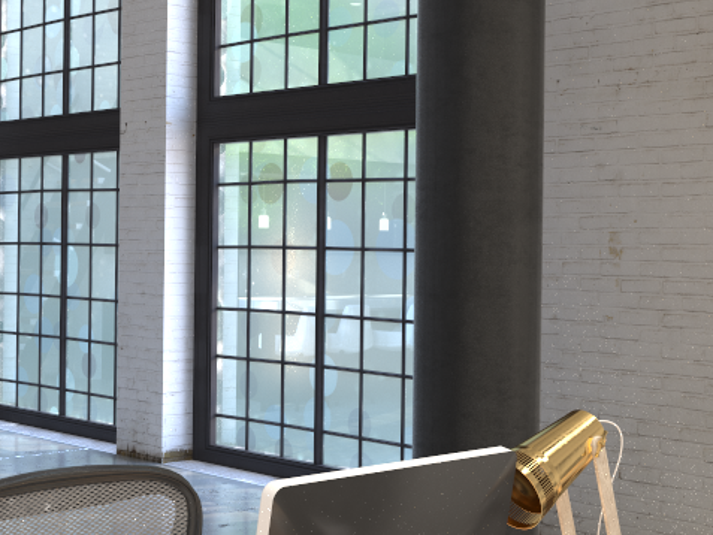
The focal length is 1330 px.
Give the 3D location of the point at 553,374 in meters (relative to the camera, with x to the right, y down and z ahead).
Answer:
(0.99, 0.54, 6.68)

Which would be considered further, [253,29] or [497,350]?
[253,29]

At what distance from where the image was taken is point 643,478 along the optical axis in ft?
20.7

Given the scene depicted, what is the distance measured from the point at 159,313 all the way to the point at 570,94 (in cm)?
367

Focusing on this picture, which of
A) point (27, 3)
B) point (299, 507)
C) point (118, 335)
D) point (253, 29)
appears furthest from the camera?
point (27, 3)

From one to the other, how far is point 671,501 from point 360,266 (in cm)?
264

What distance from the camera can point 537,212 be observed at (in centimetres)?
536

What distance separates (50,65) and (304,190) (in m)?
3.29

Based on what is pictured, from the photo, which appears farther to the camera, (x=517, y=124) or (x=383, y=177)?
(x=383, y=177)

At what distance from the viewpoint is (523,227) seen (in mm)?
5300

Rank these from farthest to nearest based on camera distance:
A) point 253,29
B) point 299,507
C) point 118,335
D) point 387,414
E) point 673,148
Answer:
point 118,335 > point 253,29 > point 387,414 > point 673,148 > point 299,507

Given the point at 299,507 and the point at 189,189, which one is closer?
the point at 299,507

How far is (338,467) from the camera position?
8282 millimetres

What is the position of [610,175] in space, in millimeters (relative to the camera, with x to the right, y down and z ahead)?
(1233, -447, 6427)

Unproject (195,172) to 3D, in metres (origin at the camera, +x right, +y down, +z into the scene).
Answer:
(-1.12, -0.66, 9.21)

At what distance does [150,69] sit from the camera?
916 centimetres

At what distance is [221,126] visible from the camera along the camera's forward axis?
29.6ft

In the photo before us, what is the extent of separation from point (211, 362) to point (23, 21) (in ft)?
12.3

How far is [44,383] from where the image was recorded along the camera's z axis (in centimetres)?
1077

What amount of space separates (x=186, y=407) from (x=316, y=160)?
2.05m

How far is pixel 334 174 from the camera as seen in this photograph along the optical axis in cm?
830

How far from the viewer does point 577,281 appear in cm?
657

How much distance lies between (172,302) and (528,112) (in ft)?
14.3
